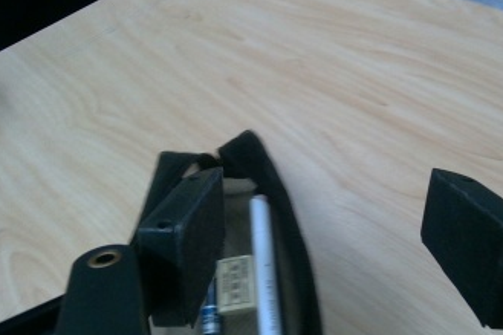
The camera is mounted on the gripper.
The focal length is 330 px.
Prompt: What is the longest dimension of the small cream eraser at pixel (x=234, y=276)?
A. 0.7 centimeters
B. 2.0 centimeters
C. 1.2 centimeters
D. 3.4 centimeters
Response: D.

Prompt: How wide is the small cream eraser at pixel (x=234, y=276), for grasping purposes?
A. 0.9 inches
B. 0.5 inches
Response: A.

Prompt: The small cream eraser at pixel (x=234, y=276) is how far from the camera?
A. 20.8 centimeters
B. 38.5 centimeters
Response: A.

